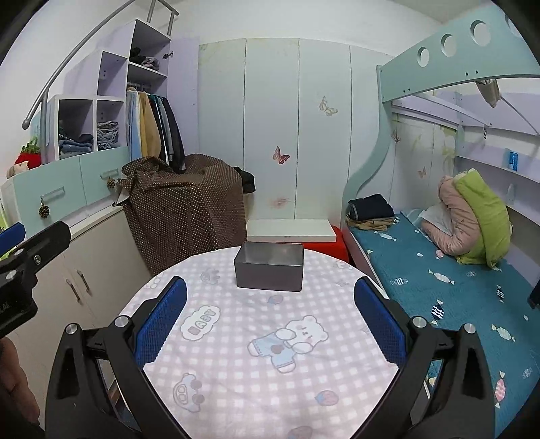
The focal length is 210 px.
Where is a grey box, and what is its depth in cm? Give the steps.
Position in the image: (269, 272)
Endpoints: (234, 264), (303, 268)
Size in the image = sqrt((303 - 234)**2 + (268 - 264)**2) = 69 px
Actual size ~ 14.0 cm
Distance = focal length * actual size / size in the image = 210 * 14.0 / 69 = 42.6 cm
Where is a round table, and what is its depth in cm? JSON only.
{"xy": [236, 355], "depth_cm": 27.7}
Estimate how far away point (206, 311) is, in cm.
36.7
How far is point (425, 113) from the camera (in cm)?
117.9
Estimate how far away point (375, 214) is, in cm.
128.7
